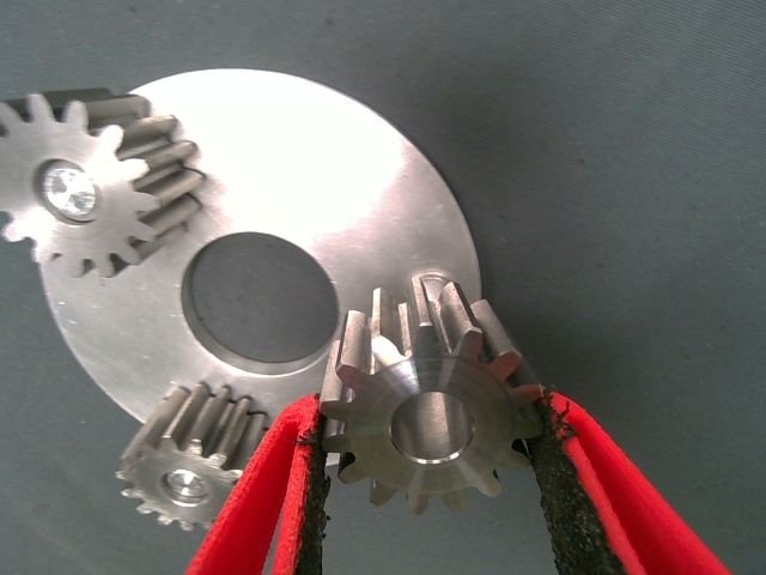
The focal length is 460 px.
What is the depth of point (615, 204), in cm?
13.3
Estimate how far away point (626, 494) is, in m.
0.07
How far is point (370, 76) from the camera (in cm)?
12.1
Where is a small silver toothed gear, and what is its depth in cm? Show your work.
Location: (187, 455)
Opposite edges: (154, 512), (226, 387)
Apparent size = √((226 - 154)² + (512 - 387)²) = 144 px
Real size ≈ 4.4 cm
Depth = focal length × real size / apparent size = 460 × 4.4 / 144 = 14.1 cm
